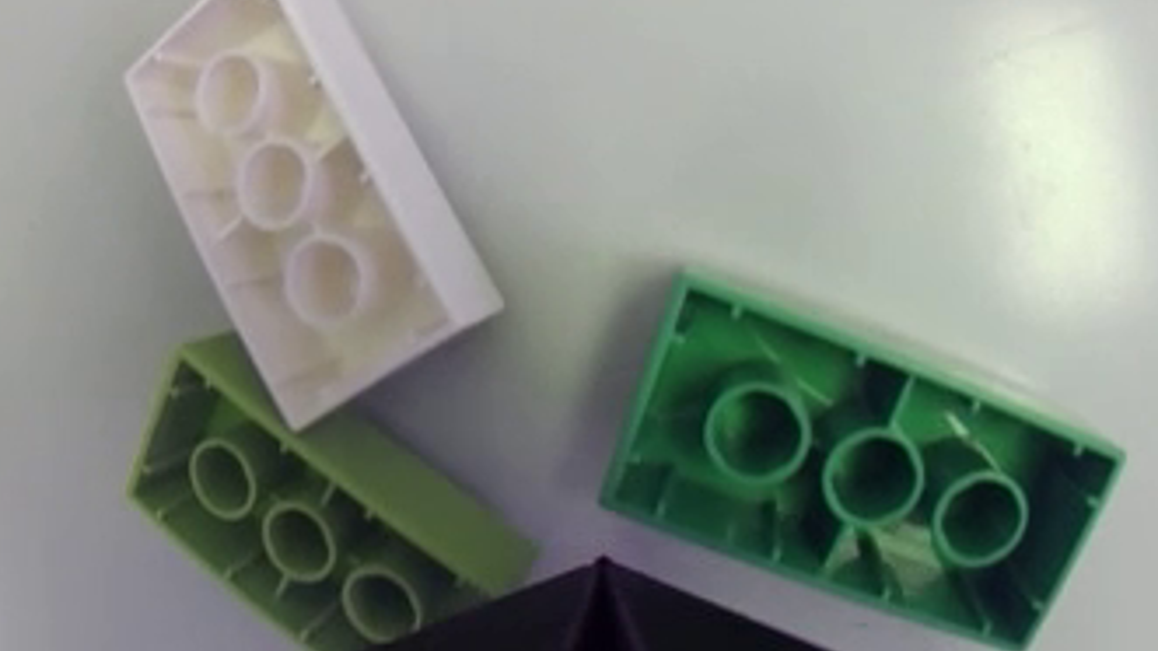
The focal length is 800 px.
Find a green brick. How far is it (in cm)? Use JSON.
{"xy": [820, 453], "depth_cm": 10.7}
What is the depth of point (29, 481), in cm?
15.0
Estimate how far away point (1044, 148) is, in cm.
10.3
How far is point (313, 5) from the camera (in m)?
0.102
